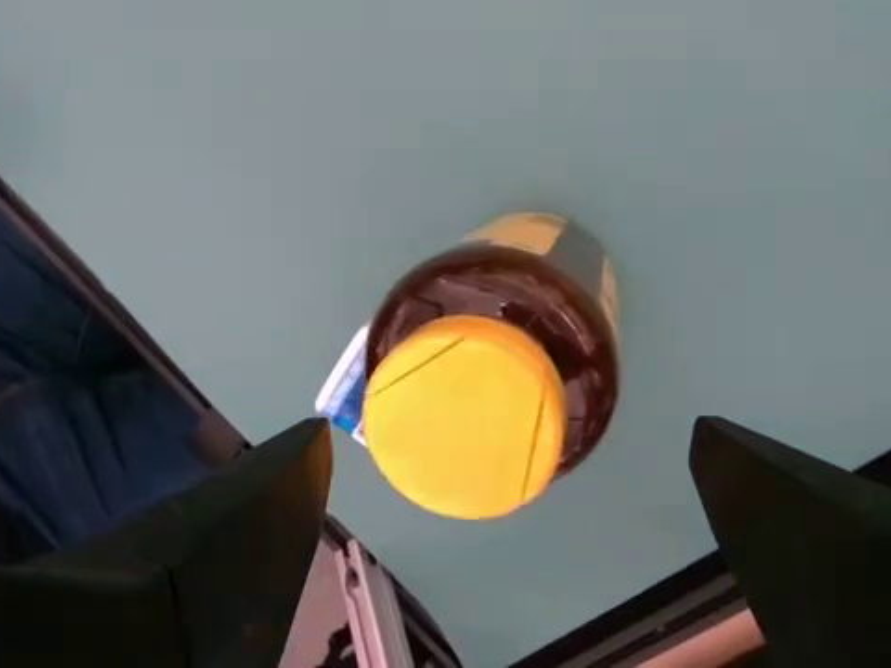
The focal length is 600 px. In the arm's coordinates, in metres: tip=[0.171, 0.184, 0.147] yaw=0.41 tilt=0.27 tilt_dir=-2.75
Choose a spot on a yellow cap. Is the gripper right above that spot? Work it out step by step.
Yellow cap: at (487, 401)
Going straight down, the gripper lands at: (527, 392)
Gap right in the picture ≈ -0.009 m
Gap up in the picture ≈ -0.003 m
Picture right, in the arm's axes = (cos(yaw), sin(yaw)) = (cos(0.41), sin(0.41)) = (0.917, 0.399)
Picture up, in the arm's axes = (-sin(yaw), cos(yaw)) = (-0.399, 0.917)
Move = gap right × picture right + gap up × picture up = -0.009 × (0.917, 0.399) + (-0.003) × (-0.399, 0.917) = (-0.007, -0.006) m
New position = tip + move = (0.171, 0.184) + (-0.007, -0.006) = (0.164, 0.178) m
Distance to move = √((-0.007)² + (-0.006)²) = 0.009 m
Lined up (within 0.02 m)? 0.009 < 0.02, so yes
